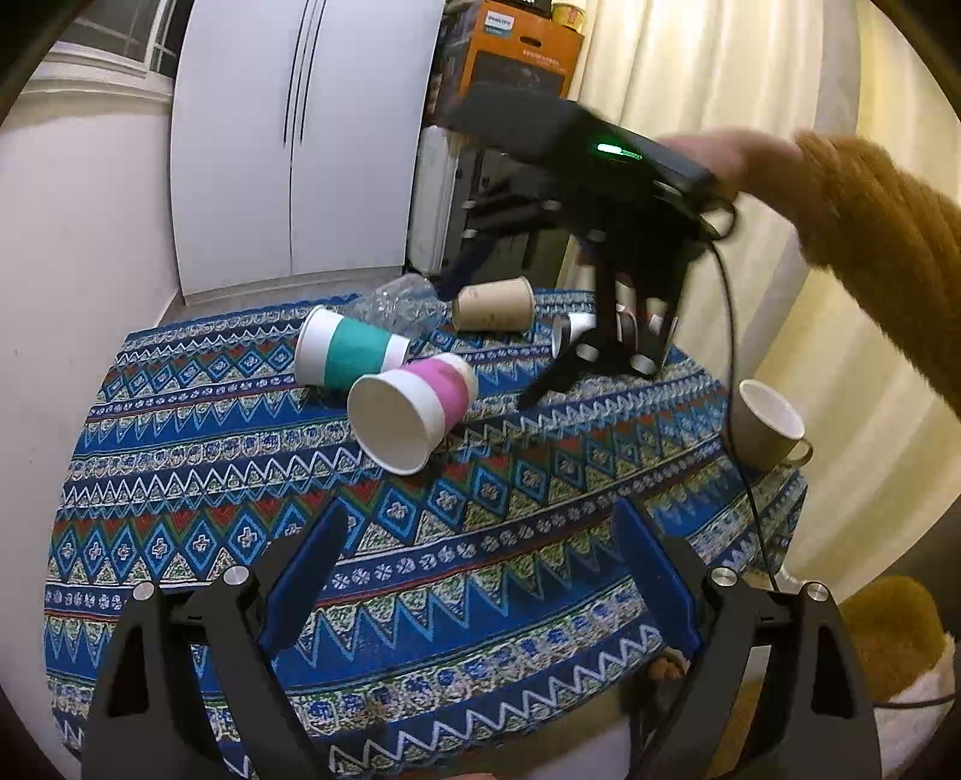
Would the lens need a longer focus distance for the pink-banded cup at <415, 408> than for the brown paper cup at <495, 304>?
no
Sweeping across the picture rightward, which of the brown paper cup at <495, 304> or the teal-banded cup at <348, 356> gets touched first?
the teal-banded cup
